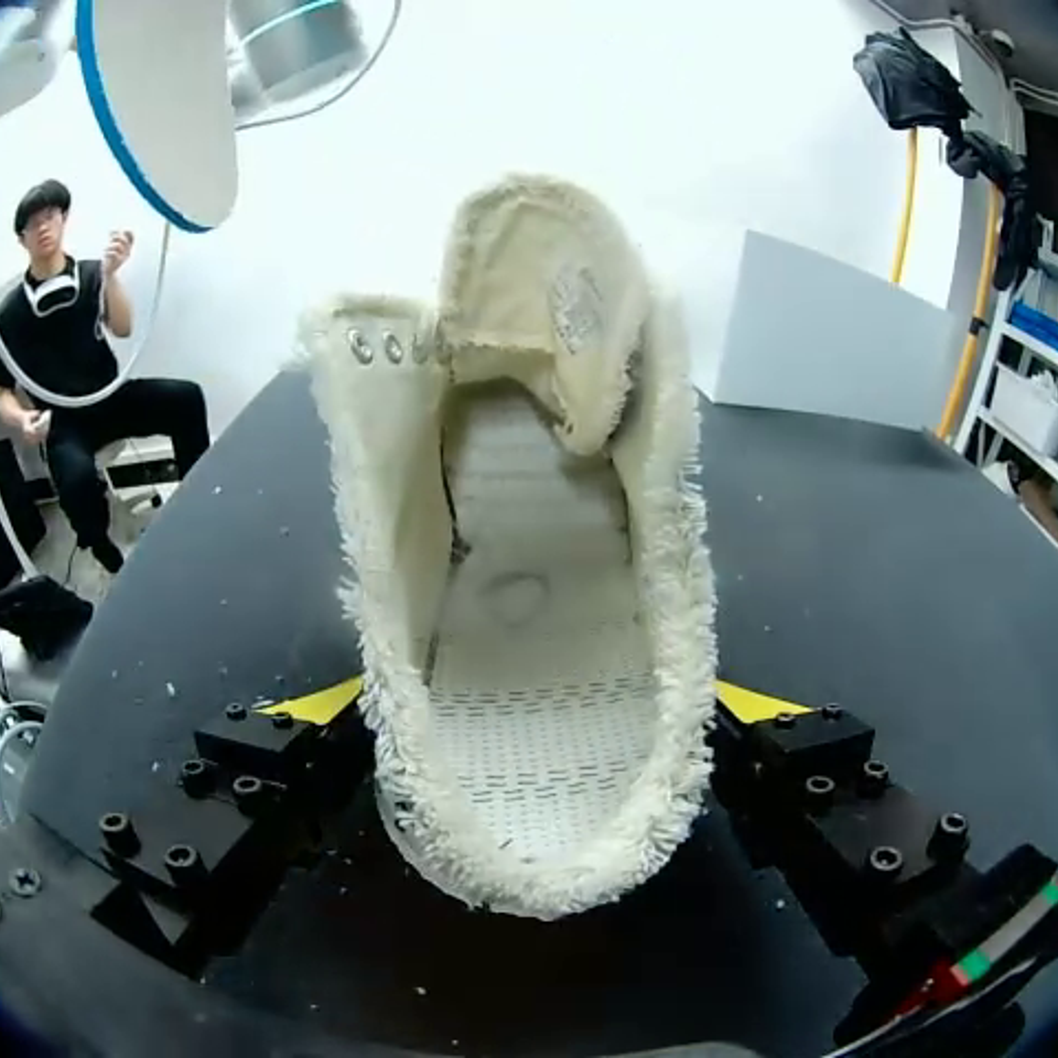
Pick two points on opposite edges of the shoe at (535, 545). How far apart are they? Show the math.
Actual size ≈ 7.4 cm
Opposite edges: (350, 574), (705, 520)
Size in the image = √((705 - 350)² + (574 - 520)²) = 359 px
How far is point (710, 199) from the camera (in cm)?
115.6
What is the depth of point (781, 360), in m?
0.321
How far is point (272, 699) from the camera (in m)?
0.116
